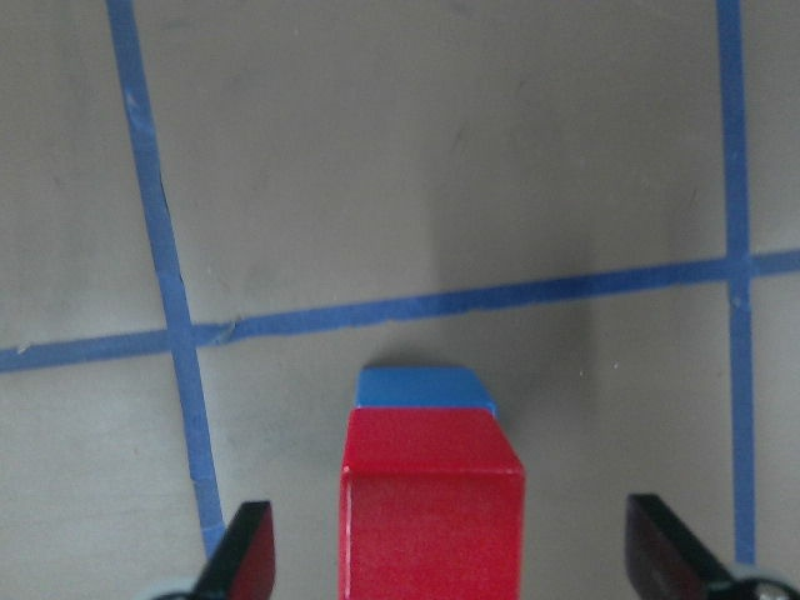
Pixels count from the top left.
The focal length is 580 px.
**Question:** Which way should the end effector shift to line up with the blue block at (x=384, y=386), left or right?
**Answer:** left

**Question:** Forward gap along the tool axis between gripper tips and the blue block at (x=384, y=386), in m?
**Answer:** roughly 0.060 m

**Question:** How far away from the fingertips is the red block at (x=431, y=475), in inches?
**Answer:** roughly 0.6 in

